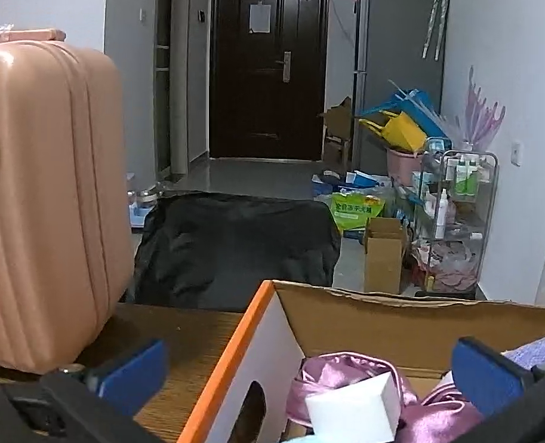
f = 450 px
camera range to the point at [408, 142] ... 2.267 meters
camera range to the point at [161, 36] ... 3.343 meters
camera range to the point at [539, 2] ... 1.227 meters
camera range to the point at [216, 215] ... 1.108 meters
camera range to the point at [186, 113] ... 3.809 meters
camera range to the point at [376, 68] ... 2.597 meters
